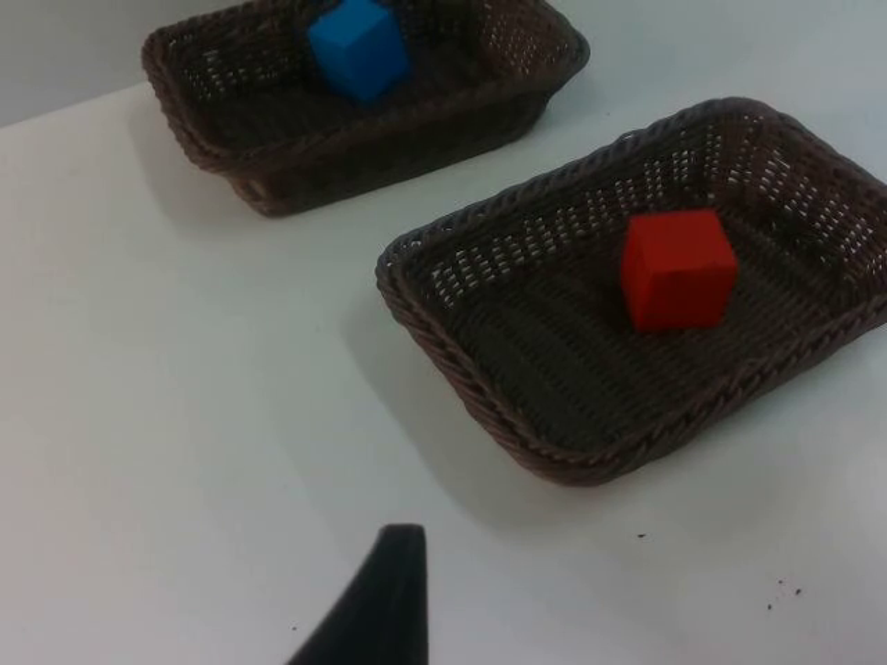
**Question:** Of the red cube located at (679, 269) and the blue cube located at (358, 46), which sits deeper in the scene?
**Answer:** blue cube

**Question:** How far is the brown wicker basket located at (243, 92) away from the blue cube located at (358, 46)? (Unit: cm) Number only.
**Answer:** 10.7

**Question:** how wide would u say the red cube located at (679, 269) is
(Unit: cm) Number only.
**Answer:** 6.5

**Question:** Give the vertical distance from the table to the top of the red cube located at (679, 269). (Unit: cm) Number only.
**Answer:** 6.5

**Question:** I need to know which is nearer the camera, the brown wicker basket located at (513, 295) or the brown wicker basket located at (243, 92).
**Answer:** brown wicker basket located at (513, 295)

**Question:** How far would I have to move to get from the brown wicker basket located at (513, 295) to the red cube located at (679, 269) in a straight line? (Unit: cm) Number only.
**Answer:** 10.6

